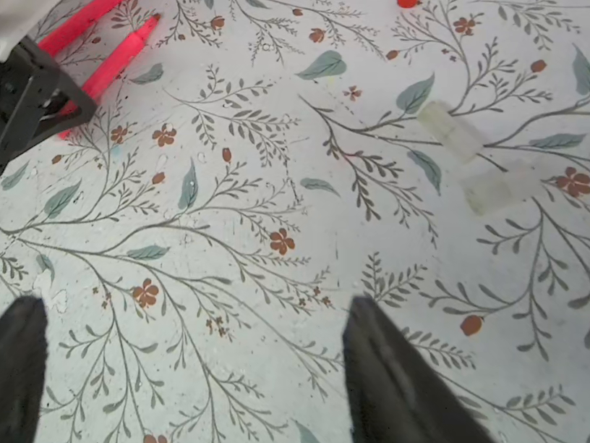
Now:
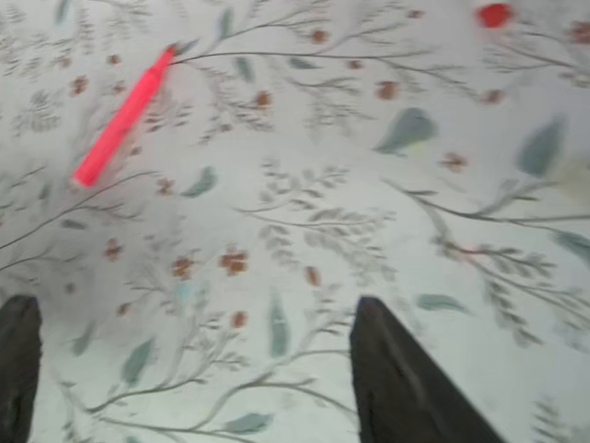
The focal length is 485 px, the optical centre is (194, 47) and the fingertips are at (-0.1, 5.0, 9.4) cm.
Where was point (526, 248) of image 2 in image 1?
[387, 157]
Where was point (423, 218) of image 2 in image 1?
[321, 127]
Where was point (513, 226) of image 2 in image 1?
[382, 142]
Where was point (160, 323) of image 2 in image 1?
[88, 173]
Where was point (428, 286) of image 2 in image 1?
[312, 173]
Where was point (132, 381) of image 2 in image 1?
[53, 213]
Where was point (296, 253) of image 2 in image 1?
[217, 137]
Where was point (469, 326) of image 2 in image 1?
[335, 203]
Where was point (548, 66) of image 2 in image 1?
[434, 42]
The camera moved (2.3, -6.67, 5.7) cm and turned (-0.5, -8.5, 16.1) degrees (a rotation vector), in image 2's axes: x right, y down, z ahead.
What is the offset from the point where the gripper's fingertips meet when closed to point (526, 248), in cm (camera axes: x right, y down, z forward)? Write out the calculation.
Same point in image 1: (387, 157)
Lens distortion: small
With the camera's turn undone = (387, 157) rotated by (0.5, 8.5, -16.1) degrees = (500, 88)
Disparity in y = 88 − 248 = -160 px
Pixels from centre = 88 − 47 = 41 px
Depth = (focal length × move down − pixels from centre × move ahead) ÷ disparity = (485 × (-6.67) − 41 × 5.7) ÷ (-160) = (-3234.95 − 233.7) ÷ (-160) = -3468.65 ÷ (-160) = 21.7 cm
Right of the camera ≈ 14.9 cm
Down from the camera ≈ 8.4 cm
From the fingertips = (right, down, depth) − fingertips = (14.9, 8.4, 21.7) − (-0.1, 5.0, 9.4) = (15.0, 3.4, 12.3) cm
Between the fingers? no
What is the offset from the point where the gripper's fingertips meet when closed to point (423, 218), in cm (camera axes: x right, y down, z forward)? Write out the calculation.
Same point in image 1: (321, 127)
Lens distortion: small
With the camera's turn undone = (321, 127) rotated by (0.5, 8.5, -16.1) degrees = (419, 76)
Disparity in y = 76 − 218 = -142 px
Pixels from centre = 76 − 47 = 29 px
Depth = (focal length × move down − pixels from centre × move ahead) ÷ disparity = (485 × (-6.67) − 29 × 5.7) ÷ (-142) = (-3234.95 − 165.3) ÷ (-142) = -3400.25 ÷ (-142) = 23.9 cm
Right of the camera ≈ 11.3 cm
Down from the camera ≈ 7.9 cm
From the fingertips = (right, down, depth) − fingertips = (11.3, 7.9, 23.9) − (-0.1, 5.0, 9.4) = (11.4, 2.9, 14.5) cm
Between the fingers? no
